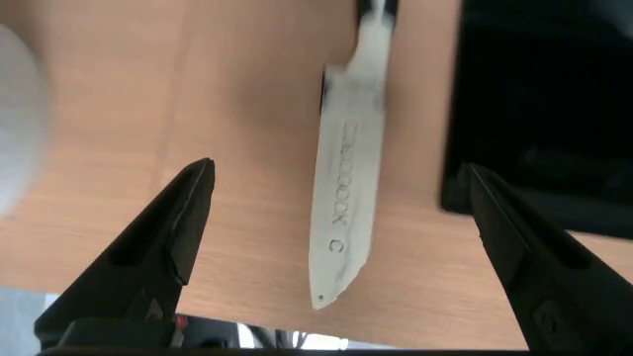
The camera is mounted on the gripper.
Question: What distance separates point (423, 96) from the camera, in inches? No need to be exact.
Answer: 10

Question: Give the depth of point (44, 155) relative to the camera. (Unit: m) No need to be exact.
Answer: 0.24

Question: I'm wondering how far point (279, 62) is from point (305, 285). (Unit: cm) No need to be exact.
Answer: 17

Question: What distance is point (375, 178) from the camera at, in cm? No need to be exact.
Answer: 24

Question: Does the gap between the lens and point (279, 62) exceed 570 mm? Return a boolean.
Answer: false

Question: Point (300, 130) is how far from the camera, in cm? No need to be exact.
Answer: 25

